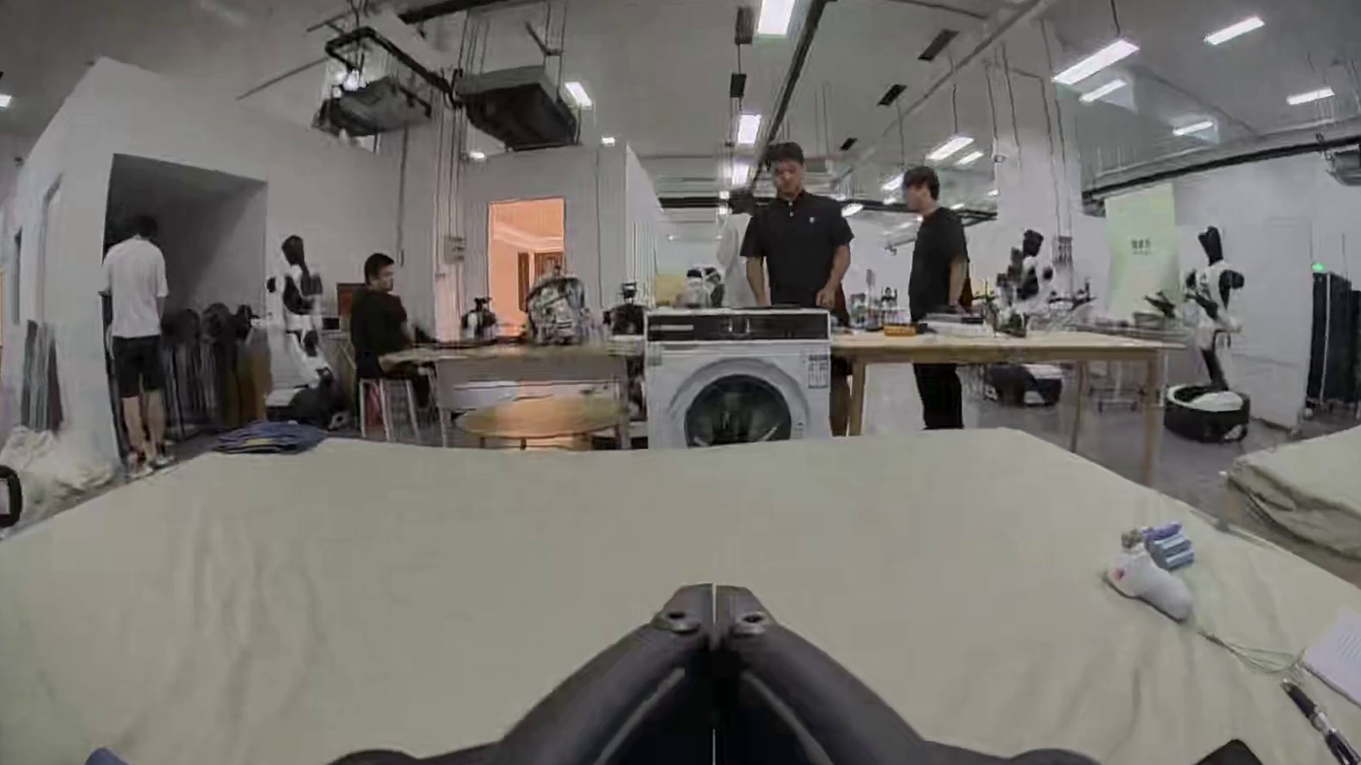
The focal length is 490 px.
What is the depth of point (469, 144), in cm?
599.6
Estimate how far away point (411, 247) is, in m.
5.467
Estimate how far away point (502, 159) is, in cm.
607.9
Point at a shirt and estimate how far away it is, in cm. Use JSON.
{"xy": [795, 238], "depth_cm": 244.6}
